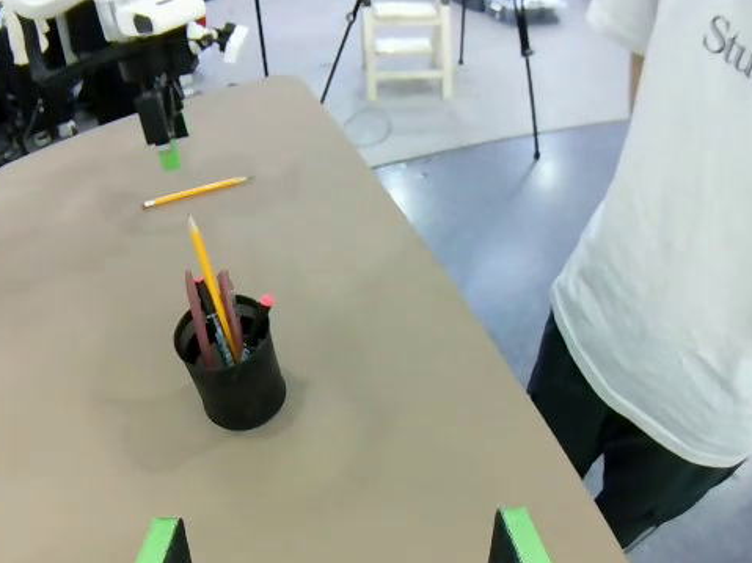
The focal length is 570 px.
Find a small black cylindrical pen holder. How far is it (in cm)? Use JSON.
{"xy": [242, 394], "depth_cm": 48.2}
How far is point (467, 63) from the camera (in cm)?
290.3
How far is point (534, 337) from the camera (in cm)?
174.6
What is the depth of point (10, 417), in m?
0.555
